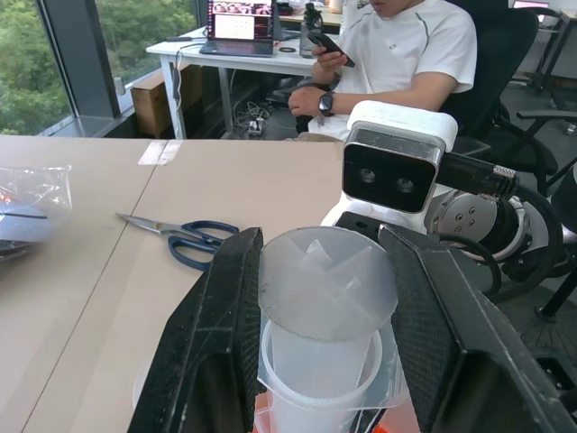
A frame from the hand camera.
What depth would a depth sensor at the camera report for the person? (Unit: inches) Round it. Tell me briefly. Answer: The camera is separated from the person by 38 inches.
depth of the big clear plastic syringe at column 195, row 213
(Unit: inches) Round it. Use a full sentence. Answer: I don't see any big clear plastic syringe in this image.
I want the one farther from the camera, the spot at column 120, row 223 or the spot at column 132, row 184. Use a full sentence. Answer: Between the spot at column 120, row 223 and the spot at column 132, row 184, the greater distance from the camera belongs to the spot at column 132, row 184.
Point to the laptop, then give the depth in inches. Answer: column 240, row 23, 56 inches
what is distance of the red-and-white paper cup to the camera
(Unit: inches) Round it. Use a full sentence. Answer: No red-and-white paper cup in view, so I can't say.
Would you say the spot at column 99, row 309 or the desk chair at column 505, row 54 is farther from the camera? Use a full sentence. Answer: In terms of distance to the camera, between the spot at column 99, row 309 and the desk chair at column 505, row 54 the larger belongs to the desk chair at column 505, row 54.
